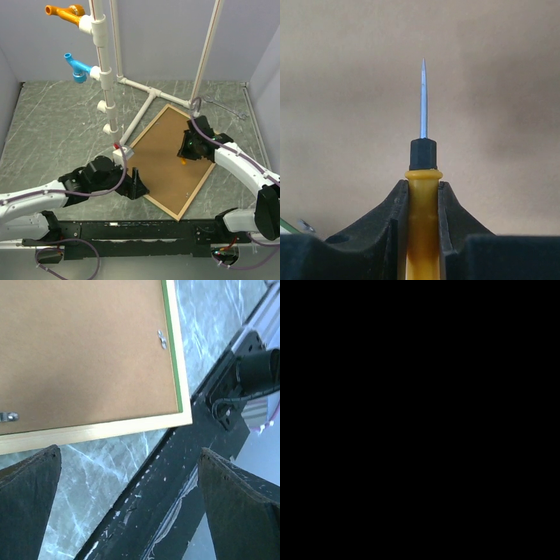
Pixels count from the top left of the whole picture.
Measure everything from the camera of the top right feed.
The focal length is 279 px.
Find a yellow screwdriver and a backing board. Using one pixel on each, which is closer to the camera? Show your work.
Yellow screwdriver: pixel (423, 218), depth ≈ 12.0 cm
Backing board: pixel (543, 95), depth ≈ 19.2 cm
Comparison: 12.0 < 19.2
Closer: yellow screwdriver
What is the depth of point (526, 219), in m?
0.226
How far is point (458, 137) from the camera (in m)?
0.221
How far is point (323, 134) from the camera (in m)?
0.259
